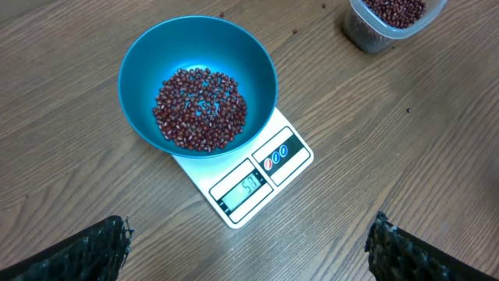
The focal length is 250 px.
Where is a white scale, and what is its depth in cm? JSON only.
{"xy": [239, 179], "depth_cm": 32.8}
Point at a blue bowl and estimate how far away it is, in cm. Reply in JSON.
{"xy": [195, 41], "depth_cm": 31.4}
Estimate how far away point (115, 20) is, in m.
0.391
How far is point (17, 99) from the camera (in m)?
0.338
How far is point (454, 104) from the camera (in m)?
0.433
